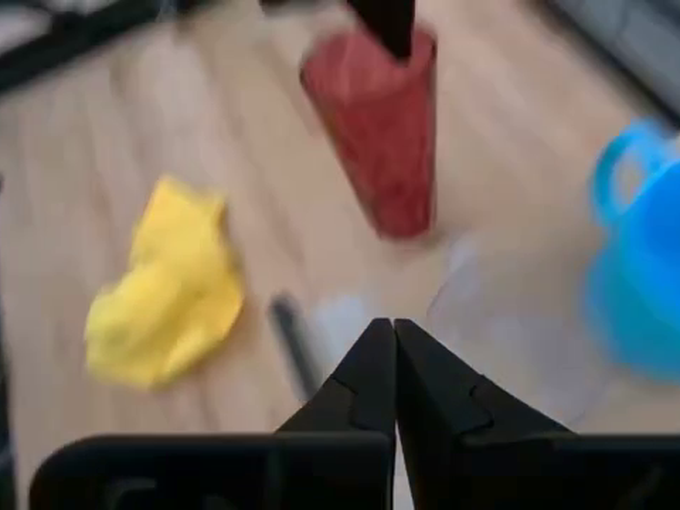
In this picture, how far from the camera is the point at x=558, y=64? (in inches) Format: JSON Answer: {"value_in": 20.2}
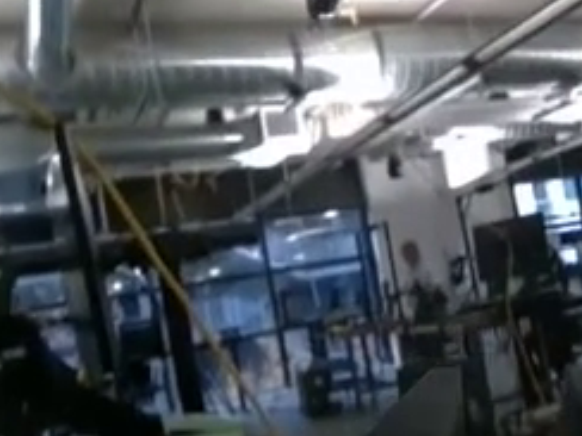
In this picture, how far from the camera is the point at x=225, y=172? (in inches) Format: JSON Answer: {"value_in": 247.6}
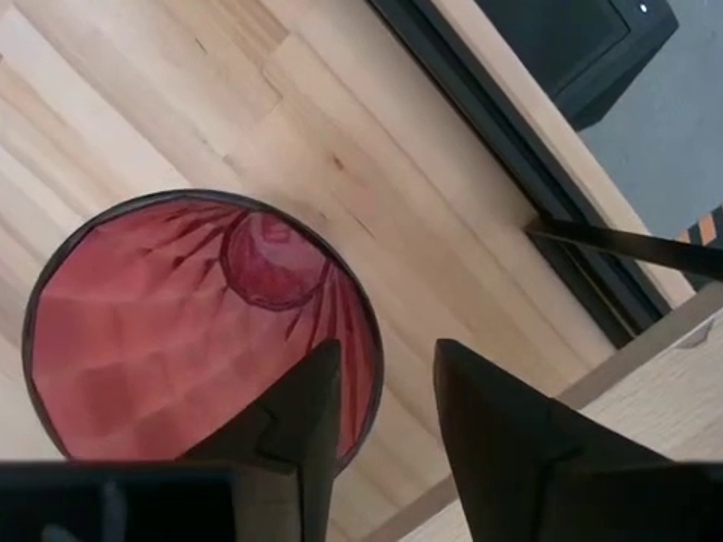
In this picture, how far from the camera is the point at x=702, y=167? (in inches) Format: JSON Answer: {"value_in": 44.3}
